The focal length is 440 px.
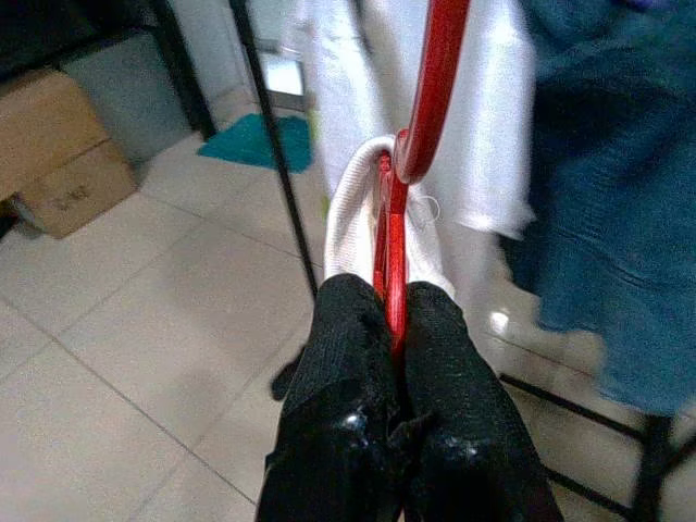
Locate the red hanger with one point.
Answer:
(395,261)

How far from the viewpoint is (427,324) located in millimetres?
76

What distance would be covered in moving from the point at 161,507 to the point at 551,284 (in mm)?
805

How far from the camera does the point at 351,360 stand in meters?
0.06

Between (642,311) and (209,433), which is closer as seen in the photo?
(642,311)

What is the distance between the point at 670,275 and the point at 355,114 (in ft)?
0.93

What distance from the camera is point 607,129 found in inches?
12.53

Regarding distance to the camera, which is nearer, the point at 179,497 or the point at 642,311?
the point at 642,311

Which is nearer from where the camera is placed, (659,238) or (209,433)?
(659,238)

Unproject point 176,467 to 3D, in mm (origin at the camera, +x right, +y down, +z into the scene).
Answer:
(-340, 418, 868)

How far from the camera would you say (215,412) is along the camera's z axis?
3.077 ft

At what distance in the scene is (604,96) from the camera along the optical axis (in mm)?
296

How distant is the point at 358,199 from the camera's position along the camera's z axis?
124mm

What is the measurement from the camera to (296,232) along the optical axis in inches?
32.79

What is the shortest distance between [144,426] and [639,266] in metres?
0.96

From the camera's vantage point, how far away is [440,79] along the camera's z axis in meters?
0.06

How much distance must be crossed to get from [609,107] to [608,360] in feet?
0.75

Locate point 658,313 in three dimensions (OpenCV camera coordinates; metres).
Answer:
(0.243, 0.045, 0.342)
